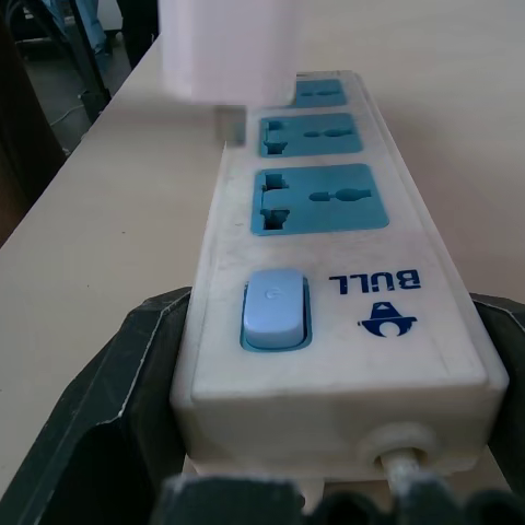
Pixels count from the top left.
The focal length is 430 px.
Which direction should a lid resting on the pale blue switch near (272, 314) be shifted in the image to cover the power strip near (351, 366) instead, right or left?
Right.
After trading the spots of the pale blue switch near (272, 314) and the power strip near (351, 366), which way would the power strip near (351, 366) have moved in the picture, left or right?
Left.
